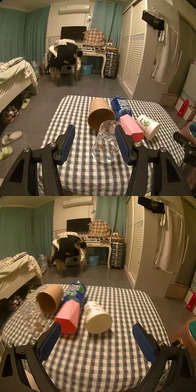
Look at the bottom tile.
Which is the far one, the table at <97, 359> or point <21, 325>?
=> Point <21, 325>
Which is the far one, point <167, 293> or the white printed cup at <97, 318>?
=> Point <167, 293>
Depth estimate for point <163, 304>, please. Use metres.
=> Roughly 1.17 metres
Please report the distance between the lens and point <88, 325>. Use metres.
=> Roughly 0.22 metres
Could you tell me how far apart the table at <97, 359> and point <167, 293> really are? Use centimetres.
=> Roughly 164 centimetres
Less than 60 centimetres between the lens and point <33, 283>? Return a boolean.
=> False
